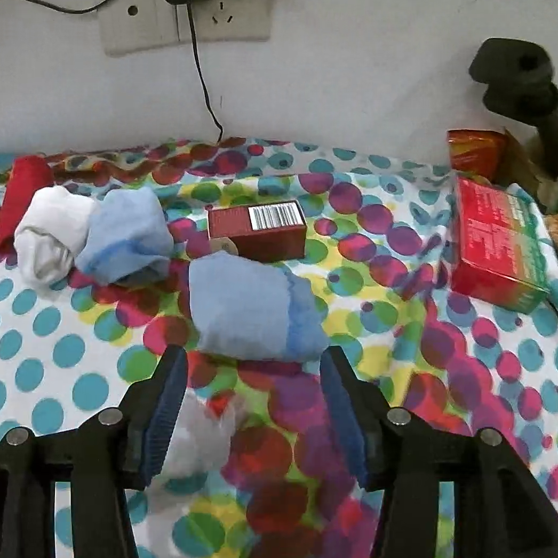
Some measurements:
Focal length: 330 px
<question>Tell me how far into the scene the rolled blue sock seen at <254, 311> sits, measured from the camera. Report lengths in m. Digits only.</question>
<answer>0.150</answer>
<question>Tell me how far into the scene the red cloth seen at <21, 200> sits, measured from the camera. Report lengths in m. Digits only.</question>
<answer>0.227</answer>
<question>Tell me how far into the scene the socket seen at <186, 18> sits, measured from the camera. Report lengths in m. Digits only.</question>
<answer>0.229</answer>
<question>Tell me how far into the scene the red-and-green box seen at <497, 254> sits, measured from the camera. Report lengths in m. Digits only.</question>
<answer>0.176</answer>
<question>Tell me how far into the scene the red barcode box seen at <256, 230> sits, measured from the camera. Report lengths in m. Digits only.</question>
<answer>0.201</answer>
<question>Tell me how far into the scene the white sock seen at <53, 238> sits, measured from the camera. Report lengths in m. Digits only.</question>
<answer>0.203</answer>
